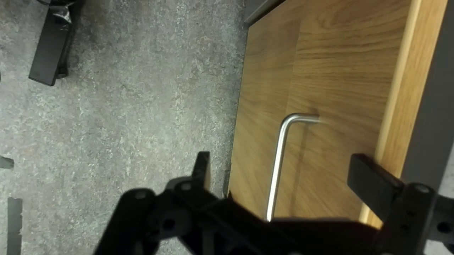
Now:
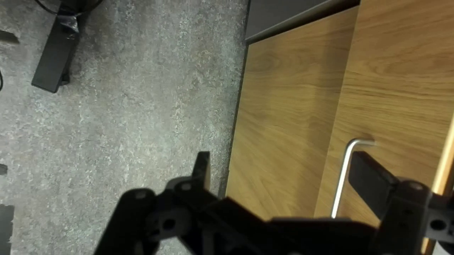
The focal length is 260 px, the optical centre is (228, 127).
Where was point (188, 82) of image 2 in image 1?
[187, 71]
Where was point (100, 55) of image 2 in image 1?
[97, 46]
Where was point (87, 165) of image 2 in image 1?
[89, 159]
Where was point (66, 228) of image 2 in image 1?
[72, 221]
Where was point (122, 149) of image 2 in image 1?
[123, 142]
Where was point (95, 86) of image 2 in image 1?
[93, 78]
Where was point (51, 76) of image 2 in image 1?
[47, 69]
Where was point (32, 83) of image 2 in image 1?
[30, 77]
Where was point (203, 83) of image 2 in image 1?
[203, 71]
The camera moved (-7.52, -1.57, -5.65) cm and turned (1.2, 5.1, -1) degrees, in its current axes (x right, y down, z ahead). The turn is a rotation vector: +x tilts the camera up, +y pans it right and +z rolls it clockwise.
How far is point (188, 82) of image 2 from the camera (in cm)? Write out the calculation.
In image 1: (187, 71)
Lens distortion: small
With the camera's turn undone = (187, 71) rotated by (-1.2, -5.1, 1) degrees = (164, 75)
Disparity in x = 164 - 188 = -24 px
Pixels from centre = 164 - 228 = -64 px
Depth = (focal length * move right - pixels from centre * move ahead) / disparity = (260 * (-7.52) - (-64) * (-5.65)) / (-24) = (-1955.2 - 361.6) / (-24) = -2316.8 / (-24) = 96.5 cm
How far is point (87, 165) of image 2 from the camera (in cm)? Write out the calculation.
In image 1: (89, 159)
Lens distortion: small
With the camera's turn undone = (89, 159) rotated by (-1.2, -5.1, 1) degrees = (57, 164)
Disparity in x = 57 - 87 = -30 px
Pixels from centre = 57 - 228 = -171 px
Depth = (focal length * move right - pixels from centre * move ahead) / disparity = (260 * (-7.52) - (-171) * (-5.65)) / (-30) = (-1955.2 - 966.15) / (-30) = -2921.35 / (-30) = 97.4 cm
